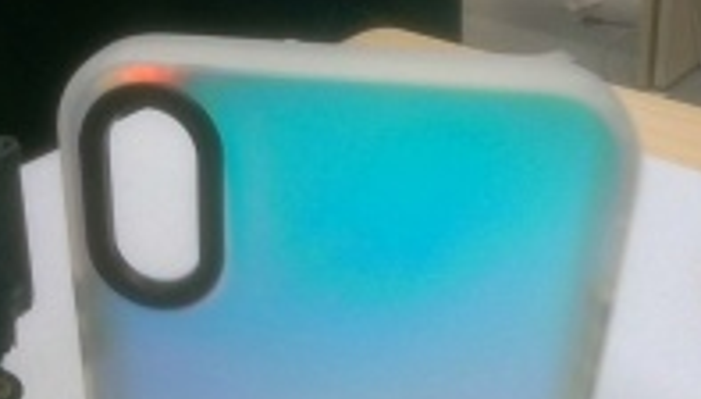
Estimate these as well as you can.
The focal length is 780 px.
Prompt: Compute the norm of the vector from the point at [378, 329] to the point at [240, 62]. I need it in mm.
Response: Approximately 43 mm.

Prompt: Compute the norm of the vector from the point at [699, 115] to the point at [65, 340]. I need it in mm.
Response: Approximately 379 mm.

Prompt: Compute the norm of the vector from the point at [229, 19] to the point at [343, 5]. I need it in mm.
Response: Approximately 251 mm.

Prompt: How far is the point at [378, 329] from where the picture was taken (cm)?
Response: Roughly 11.1 cm from the viewpoint.

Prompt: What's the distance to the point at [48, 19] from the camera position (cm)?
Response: The camera is 118.7 cm from the point at [48, 19].

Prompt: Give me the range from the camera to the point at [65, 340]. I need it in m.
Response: Estimated at 0.340 m.

